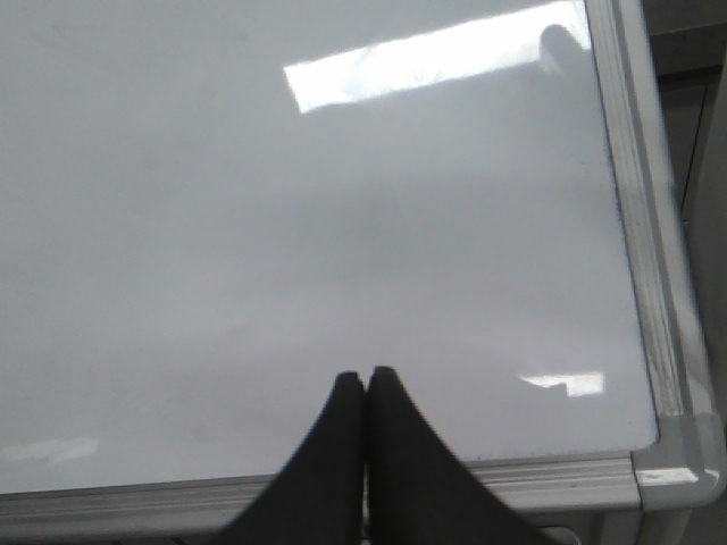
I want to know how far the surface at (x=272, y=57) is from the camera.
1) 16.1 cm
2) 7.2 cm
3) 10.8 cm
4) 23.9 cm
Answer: 4)
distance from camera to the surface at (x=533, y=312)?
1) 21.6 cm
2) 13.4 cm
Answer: 1)
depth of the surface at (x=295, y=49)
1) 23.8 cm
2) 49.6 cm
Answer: 1)
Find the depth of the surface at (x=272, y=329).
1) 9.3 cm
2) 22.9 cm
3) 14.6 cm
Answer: 2)
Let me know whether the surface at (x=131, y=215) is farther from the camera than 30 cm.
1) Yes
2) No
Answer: 2)
